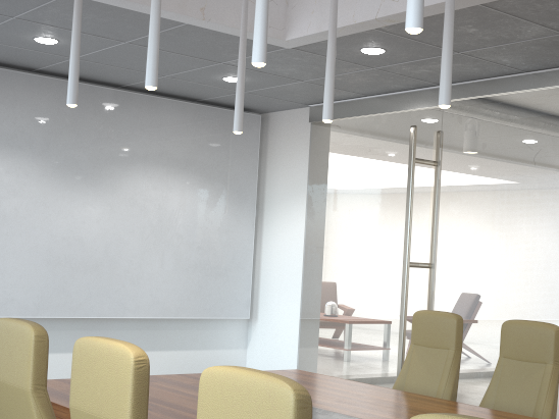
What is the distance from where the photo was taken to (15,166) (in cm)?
908

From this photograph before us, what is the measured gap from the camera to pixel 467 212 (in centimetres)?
855

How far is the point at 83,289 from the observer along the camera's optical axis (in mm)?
9522

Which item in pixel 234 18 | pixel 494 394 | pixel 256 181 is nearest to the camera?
pixel 494 394

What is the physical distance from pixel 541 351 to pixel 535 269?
229 centimetres

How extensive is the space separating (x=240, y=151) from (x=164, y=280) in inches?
72.1

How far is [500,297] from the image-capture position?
817 centimetres

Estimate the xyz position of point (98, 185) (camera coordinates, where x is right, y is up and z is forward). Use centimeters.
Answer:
(-193, 26, 965)

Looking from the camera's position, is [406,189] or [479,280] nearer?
[479,280]

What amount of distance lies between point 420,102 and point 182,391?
4.80m

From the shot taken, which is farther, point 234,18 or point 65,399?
point 234,18

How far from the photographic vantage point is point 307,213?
10.4m

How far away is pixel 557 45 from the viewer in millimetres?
7106

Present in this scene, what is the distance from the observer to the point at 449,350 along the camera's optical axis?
6309 millimetres

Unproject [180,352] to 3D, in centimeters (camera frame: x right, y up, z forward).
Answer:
(-116, -167, 1051)

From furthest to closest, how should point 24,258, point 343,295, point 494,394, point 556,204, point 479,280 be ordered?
point 343,295
point 24,258
point 479,280
point 556,204
point 494,394

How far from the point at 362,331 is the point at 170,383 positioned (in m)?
4.20

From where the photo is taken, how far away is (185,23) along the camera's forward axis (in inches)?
280

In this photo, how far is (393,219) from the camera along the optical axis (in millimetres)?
9301

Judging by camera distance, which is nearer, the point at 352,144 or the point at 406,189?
the point at 406,189

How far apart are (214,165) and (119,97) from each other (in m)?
1.42

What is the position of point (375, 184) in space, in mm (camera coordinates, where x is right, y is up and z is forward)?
(1016, 266, 9544)

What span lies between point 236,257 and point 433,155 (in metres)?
2.94
